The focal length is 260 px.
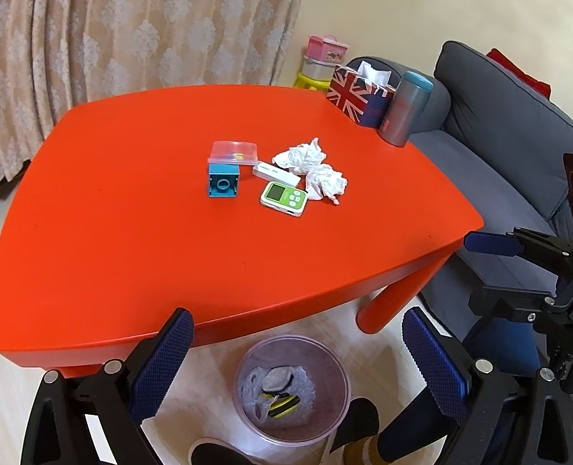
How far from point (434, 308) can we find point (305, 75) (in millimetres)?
1500

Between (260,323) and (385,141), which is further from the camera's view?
(385,141)

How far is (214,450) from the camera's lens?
1.274ft

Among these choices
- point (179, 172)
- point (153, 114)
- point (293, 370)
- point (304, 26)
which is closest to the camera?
point (179, 172)

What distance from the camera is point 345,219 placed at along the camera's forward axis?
0.29 meters

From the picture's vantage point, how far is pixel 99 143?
0.30 meters

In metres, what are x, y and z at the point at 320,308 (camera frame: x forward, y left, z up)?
(0.239, -0.032, -0.072)

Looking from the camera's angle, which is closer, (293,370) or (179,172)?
(179,172)

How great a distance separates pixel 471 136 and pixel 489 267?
0.62m

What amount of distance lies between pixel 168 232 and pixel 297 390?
0.46 m

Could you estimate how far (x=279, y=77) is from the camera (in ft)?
4.70

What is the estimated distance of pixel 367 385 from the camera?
1.935ft

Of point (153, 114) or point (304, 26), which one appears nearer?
point (153, 114)

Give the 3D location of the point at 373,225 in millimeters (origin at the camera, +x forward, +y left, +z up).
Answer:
(293, -103, 9)

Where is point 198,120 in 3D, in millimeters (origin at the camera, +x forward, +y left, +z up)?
(380, 146, 184)

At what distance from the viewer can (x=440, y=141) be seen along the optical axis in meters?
0.75

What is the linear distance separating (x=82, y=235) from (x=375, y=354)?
0.74m

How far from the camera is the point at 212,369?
1.808ft

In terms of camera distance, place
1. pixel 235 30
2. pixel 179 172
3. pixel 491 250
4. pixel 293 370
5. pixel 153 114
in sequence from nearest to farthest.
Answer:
1. pixel 491 250
2. pixel 179 172
3. pixel 153 114
4. pixel 293 370
5. pixel 235 30

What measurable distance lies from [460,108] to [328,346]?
3.452 ft

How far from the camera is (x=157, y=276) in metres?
0.19

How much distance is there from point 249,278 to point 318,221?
0.10 metres

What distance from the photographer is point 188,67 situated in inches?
38.98
